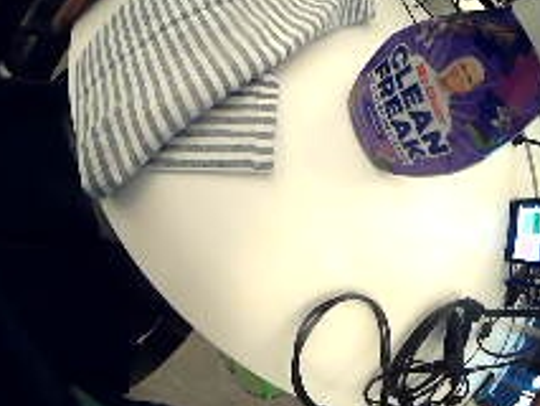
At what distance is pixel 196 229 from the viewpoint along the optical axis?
14.7 cm

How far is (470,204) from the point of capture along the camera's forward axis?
0.550 feet

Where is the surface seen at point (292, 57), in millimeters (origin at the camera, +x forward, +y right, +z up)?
(156, 15, 141)

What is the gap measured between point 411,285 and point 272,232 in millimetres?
163

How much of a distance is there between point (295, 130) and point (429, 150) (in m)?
0.105

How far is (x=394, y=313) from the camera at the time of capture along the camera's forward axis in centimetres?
15.8

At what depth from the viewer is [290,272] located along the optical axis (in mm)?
149

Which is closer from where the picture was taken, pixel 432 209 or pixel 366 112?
pixel 366 112

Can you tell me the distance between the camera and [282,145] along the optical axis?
15.3 centimetres

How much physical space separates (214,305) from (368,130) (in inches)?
7.53

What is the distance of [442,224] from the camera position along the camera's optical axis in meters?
0.163

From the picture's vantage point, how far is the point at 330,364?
0.501 feet

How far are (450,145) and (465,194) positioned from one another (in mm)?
181

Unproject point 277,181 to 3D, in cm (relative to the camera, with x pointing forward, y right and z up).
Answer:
(15.1, 0.6, 1.7)

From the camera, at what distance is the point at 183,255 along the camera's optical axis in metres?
0.146

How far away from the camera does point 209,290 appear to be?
0.479 ft

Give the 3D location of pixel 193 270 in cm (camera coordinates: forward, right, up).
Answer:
(14.6, -6.1, -5.2)

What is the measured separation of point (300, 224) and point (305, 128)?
0.082 metres

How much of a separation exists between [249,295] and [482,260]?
0.343 metres
